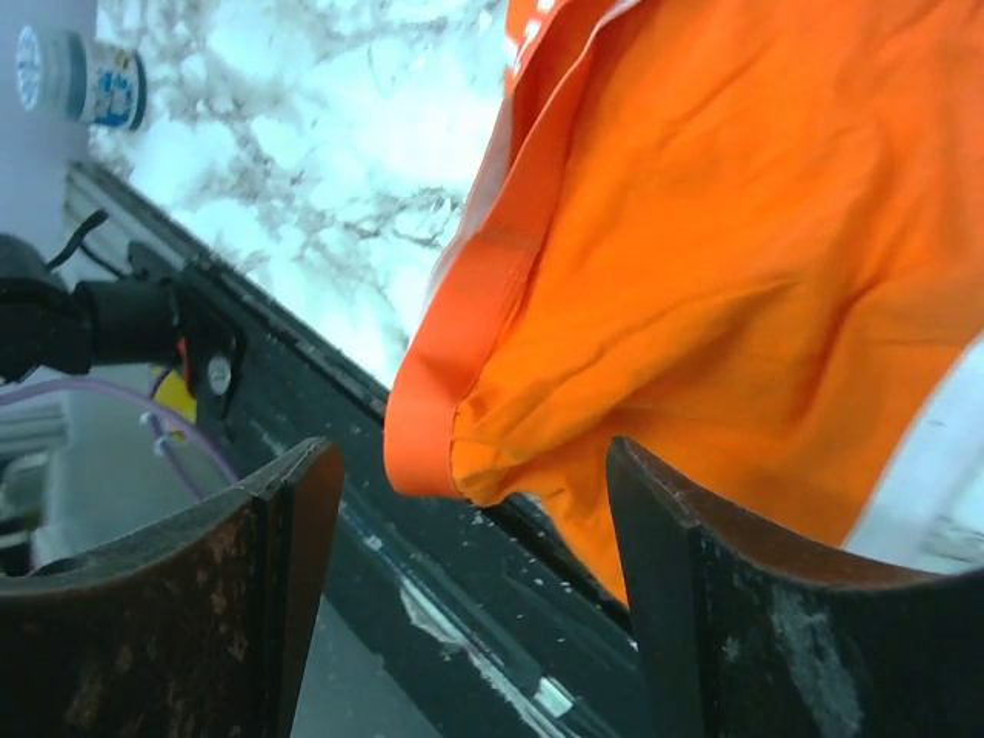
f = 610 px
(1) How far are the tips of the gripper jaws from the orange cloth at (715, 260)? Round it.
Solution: Approx. 9 centimetres.
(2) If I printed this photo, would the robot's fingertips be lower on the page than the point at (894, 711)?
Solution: No.
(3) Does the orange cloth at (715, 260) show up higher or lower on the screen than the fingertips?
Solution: Higher.
